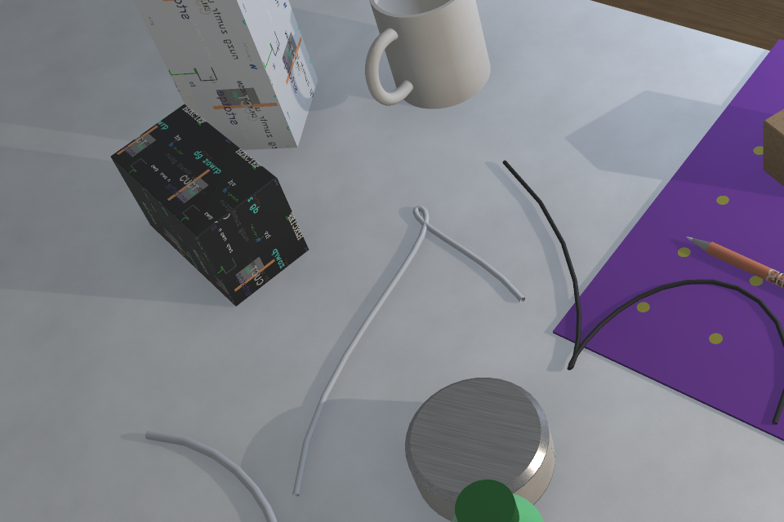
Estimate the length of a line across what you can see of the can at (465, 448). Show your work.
Physical size ≈ 8.4 cm
Endpoints: (407, 460), (550, 432)
Apparent size = √((550 − 407)² + (460 − 432)²) = 146 px
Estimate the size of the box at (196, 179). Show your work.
Physical size ≈ 14.2 cm
Endpoints: (154, 125), (273, 277)
Apparent size = √((273 − 154)² + (277 − 125)²) = 193 px
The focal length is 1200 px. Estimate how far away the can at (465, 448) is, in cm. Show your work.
Distance = focal length × physical size ÷ apparent size = 1200 × 8.4 ÷ 146 = 69.0 cm
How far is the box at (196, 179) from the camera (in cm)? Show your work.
Distance = focal length × physical size ÷ apparent size = 1200 × 14.2 ÷ 193 = 88.3 cm
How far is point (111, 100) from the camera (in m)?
1.035
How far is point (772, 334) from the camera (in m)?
0.730
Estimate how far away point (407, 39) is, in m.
0.882
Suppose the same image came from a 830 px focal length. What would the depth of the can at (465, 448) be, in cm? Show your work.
Distance = focal length × physical size ÷ apparent size = 830 × 8.4 ÷ 146 = 47.8 cm
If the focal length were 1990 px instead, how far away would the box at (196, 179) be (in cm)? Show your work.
Distance = focal length × physical size ÷ apparent size = 1990 × 14.2 ÷ 193 = 146.4 cm
